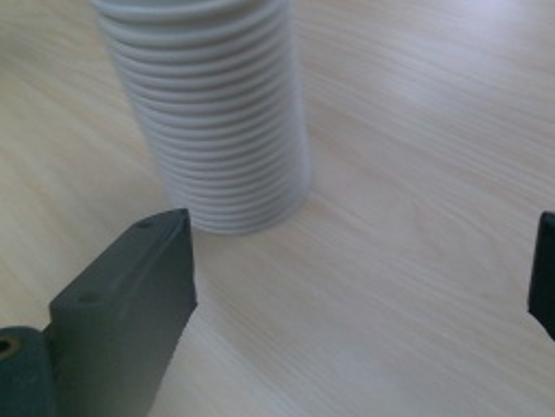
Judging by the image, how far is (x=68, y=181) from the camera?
10.85 inches

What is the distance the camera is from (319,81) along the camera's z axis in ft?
1.026

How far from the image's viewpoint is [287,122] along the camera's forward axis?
203mm

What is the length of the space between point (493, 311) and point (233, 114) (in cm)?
12.9

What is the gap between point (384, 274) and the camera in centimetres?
20.2

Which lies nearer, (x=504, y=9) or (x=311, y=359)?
(x=311, y=359)

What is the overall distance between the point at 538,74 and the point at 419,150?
0.111 metres

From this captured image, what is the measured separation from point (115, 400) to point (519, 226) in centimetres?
19.4

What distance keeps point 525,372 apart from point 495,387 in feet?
0.044

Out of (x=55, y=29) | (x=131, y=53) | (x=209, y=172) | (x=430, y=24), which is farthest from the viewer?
(x=55, y=29)

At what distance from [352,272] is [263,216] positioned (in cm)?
5.0

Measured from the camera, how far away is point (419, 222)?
0.718 ft

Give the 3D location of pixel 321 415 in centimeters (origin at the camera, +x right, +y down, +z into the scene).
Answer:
(1.6, 7.3, 16.5)

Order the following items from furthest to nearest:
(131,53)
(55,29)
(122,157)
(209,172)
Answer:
(55,29)
(122,157)
(209,172)
(131,53)

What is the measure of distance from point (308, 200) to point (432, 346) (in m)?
0.094

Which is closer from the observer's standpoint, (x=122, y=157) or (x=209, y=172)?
(x=209, y=172)

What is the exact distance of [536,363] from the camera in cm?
16.6

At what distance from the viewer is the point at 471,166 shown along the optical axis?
0.789 feet

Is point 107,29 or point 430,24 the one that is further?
point 430,24

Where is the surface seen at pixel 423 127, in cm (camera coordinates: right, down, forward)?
(8.5, -4.7, 26.7)

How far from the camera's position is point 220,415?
171 mm

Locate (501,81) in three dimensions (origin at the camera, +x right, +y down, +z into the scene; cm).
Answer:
(14.4, -8.1, 28.9)

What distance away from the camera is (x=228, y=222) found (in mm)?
221
